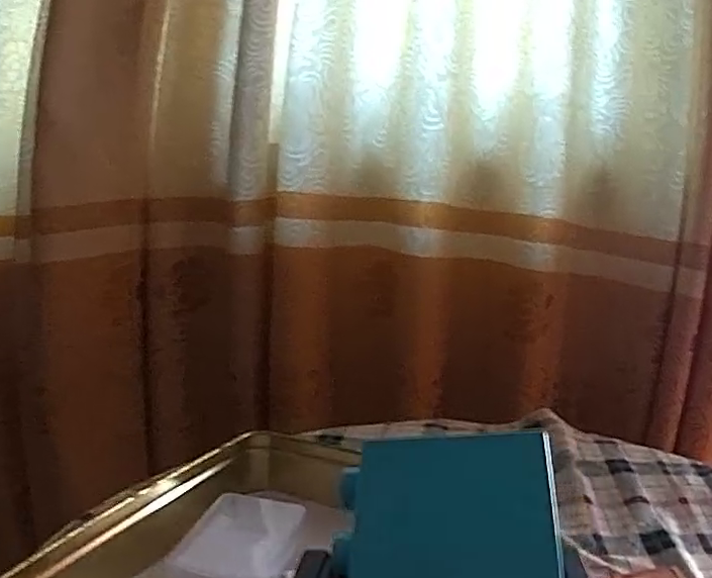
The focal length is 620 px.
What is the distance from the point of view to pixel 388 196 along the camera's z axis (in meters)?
0.760

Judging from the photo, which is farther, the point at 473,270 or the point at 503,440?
the point at 473,270

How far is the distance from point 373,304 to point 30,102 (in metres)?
0.521

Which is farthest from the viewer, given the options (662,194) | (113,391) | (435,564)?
(113,391)

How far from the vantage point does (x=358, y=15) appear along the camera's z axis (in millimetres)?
728

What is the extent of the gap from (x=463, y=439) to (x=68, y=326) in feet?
2.293

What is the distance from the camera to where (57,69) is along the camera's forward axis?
2.170 ft

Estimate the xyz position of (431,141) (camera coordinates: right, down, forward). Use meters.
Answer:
(0.085, -0.177, 0.720)

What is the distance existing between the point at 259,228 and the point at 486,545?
682 millimetres

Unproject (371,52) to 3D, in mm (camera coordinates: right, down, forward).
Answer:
(11, -300, 740)

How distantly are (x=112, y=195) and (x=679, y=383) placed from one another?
0.745m

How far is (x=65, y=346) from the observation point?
707 mm

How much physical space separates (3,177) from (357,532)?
86.8cm

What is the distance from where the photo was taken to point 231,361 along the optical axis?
30.80 inches

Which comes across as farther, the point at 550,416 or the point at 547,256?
the point at 547,256

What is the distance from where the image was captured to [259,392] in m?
0.781

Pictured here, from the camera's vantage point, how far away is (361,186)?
0.777 metres

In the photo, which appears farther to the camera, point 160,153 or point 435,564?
point 160,153

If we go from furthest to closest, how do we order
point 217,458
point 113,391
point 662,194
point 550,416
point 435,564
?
point 113,391 → point 662,194 → point 550,416 → point 217,458 → point 435,564

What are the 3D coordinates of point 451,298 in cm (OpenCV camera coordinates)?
(11.7, 1.1, 75.5)

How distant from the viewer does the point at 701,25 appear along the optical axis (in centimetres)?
64.7

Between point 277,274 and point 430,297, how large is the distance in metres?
0.189

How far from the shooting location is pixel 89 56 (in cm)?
67.7
